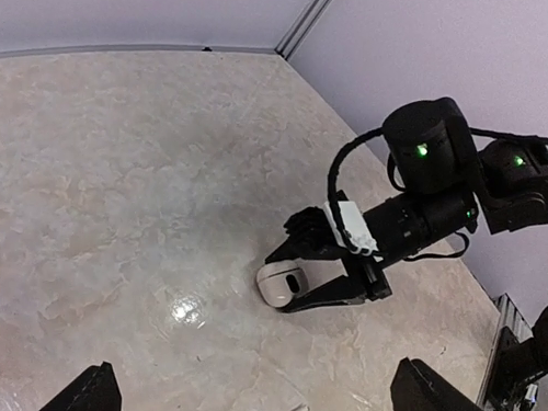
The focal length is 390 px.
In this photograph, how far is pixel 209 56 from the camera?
62.2cm

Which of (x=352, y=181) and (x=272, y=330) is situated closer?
(x=272, y=330)

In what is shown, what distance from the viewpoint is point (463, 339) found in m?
0.524

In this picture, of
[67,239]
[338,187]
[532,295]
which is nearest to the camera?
[67,239]

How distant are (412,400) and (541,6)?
75.5 centimetres

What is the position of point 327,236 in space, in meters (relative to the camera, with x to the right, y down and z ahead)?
(0.039, 0.022, 0.282)

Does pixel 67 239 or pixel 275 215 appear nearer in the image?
pixel 67 239

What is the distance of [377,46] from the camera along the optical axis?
2.433 feet

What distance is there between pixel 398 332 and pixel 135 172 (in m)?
0.362

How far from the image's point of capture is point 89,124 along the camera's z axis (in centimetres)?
38.1

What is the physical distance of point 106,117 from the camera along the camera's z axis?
401mm

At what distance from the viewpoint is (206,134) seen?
0.485 meters

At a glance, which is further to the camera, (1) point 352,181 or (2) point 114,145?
(1) point 352,181

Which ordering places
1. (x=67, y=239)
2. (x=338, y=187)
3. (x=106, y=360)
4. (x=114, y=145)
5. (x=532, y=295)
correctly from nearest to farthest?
(x=106, y=360) → (x=67, y=239) → (x=114, y=145) → (x=338, y=187) → (x=532, y=295)

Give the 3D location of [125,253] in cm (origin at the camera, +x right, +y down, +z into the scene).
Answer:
(-12.8, 4.2, 31.7)

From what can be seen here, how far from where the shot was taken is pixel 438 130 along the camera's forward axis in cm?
28.2

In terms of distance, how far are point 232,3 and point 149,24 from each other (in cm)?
16.7

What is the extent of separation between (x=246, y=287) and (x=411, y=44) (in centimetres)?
60.0

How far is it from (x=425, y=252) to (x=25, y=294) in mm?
576

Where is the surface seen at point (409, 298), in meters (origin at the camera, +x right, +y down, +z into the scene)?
(0.189, 0.130, 0.509)

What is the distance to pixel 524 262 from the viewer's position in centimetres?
68.1

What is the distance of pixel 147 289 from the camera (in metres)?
0.308

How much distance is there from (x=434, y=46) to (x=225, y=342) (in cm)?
66.0
